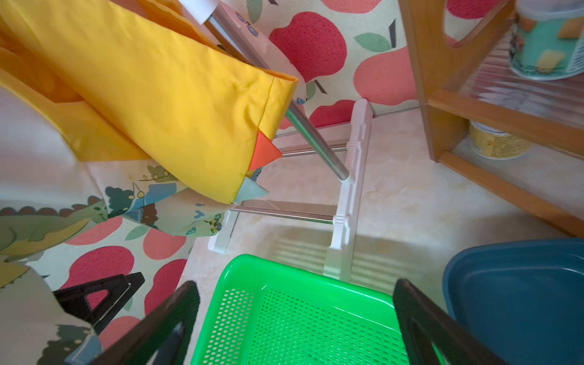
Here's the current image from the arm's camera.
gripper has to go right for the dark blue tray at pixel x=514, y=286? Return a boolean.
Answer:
true
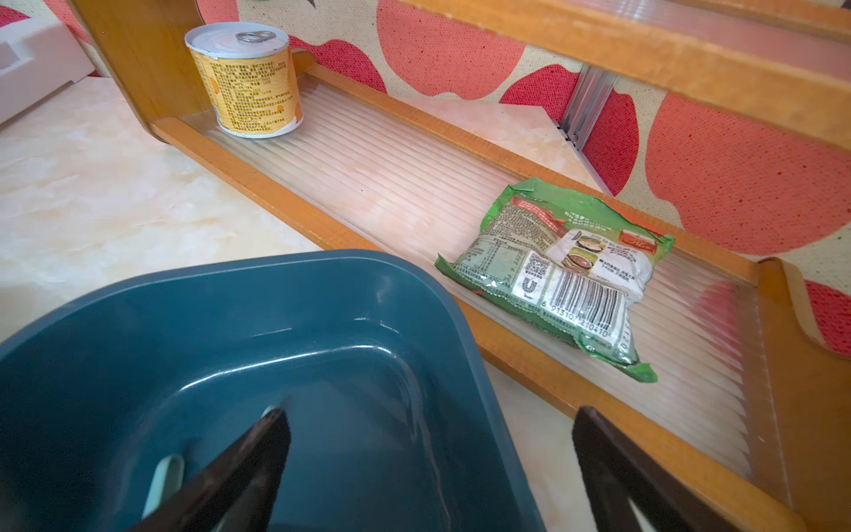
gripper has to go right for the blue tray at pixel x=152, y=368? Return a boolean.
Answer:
false
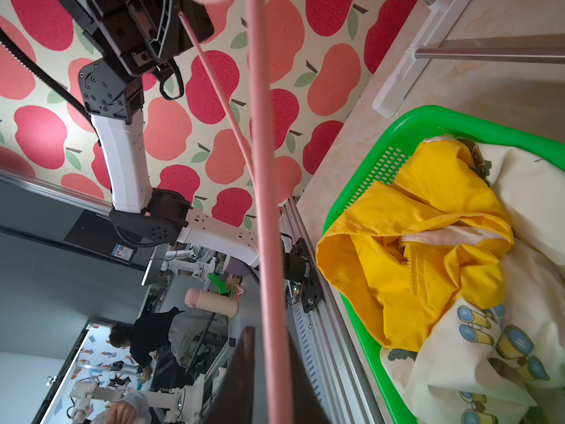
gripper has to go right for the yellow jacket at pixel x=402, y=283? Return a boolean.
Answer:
true
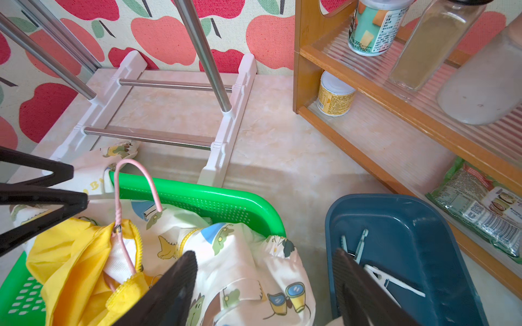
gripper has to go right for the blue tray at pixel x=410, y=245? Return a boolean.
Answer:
true
